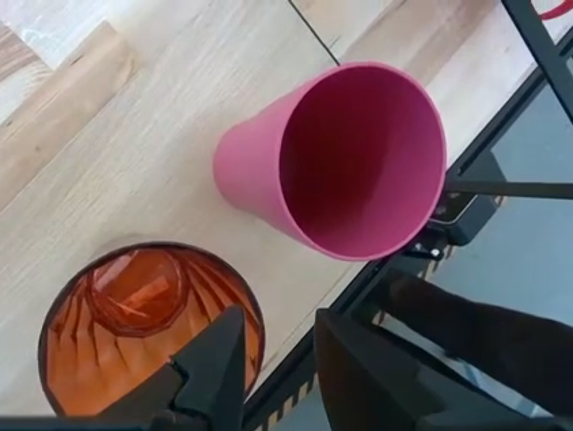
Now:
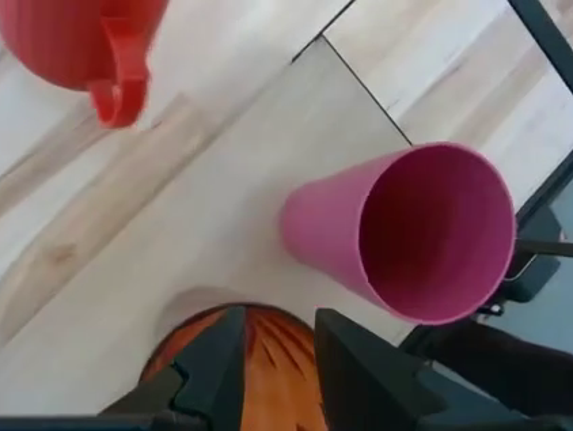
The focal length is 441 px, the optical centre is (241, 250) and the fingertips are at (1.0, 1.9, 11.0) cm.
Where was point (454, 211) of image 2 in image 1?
[386, 142]
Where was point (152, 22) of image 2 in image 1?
out of view
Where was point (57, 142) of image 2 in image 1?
out of view
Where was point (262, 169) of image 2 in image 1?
[194, 106]
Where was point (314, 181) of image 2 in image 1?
[247, 119]
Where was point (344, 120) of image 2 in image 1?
[281, 54]
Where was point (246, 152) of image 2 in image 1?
[177, 89]
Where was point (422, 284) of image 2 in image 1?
[355, 221]
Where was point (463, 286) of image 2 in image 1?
[394, 220]
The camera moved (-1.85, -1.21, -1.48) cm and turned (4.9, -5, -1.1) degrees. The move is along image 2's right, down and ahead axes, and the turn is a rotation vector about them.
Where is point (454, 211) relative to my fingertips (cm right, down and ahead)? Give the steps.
Match in image 1: (386, 142)
Lens distortion: small
Without the rotation = (386, 142) rotated by (-4.9, 5, 1.1) degrees = (429, 182)
Parallax in y = 182 - 211 = -29 px
Pixels from centre = 182 - 250 = -68 px
Depth = (focal length * move down - pixels from centre * move ahead) / parallax = (441 * (-1.21) - (-68) * (-1.48)) / (-29) = (-533.61 - 100.64) / (-29) = -634.25 / (-29) = 21.9 cm
Right of the camera = (x - centre x) * depth / focal length = (454 - 241) * 21.9 / 441 = 10.6 cm
Down from the camera = (y - centre y) * depth / focal length = (211 - 250) * 21.9 / 441 = -1.9 cm
From the fingertips = (right, down, depth) - fingertips = (10.6, -1.9, 21.9) - (1.0, 1.9, 11.0) = (9.6, -3.8, 10.9) cm
Would the fingertips close on that exact spot? no
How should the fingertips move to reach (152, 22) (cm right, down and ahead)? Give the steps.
Match in image 1: out of view, so can't triangulate
Estimated depth ~ 20.2 cm
Right of the camera = (x - centre x) * depth / focal length = (152 - 241) * 20.2 / 441 = -4.1 cm
Down from the camera = (y - centre y) * depth / focal length = (22 - 250) * 20.2 / 441 = -10.4 cm
From the fingertips = (right, down, depth) - fingertips = (-4.1, -10.4, 20.2) - (1.0, 1.9, 11.0) = (-5.1, -12.3, 9.2) cm
Would the fingertips close on that exact spot? no
